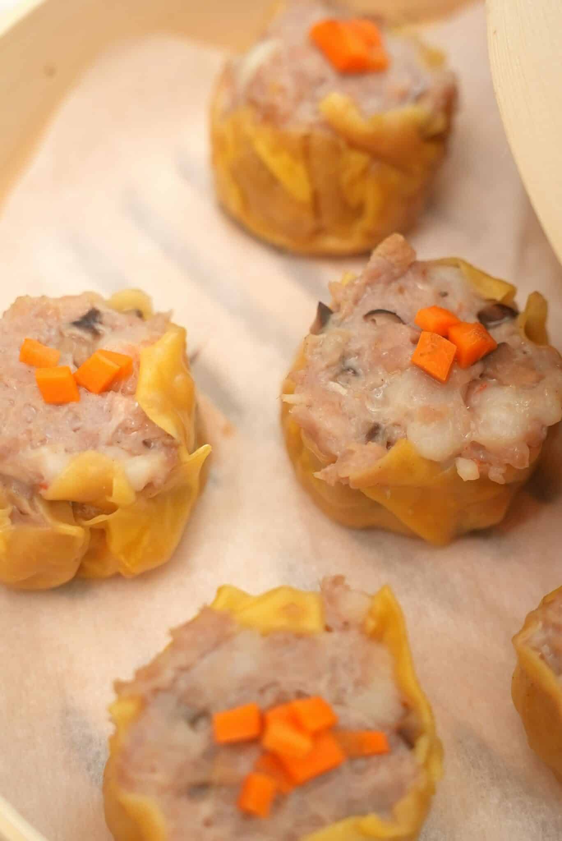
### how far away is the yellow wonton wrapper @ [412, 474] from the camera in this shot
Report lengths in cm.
18.9

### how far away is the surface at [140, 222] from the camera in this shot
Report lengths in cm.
23.9

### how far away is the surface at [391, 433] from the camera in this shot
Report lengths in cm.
18.9

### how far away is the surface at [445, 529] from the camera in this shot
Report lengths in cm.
19.9

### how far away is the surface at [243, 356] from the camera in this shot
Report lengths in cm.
22.3

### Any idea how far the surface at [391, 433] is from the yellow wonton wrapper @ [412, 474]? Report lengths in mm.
7

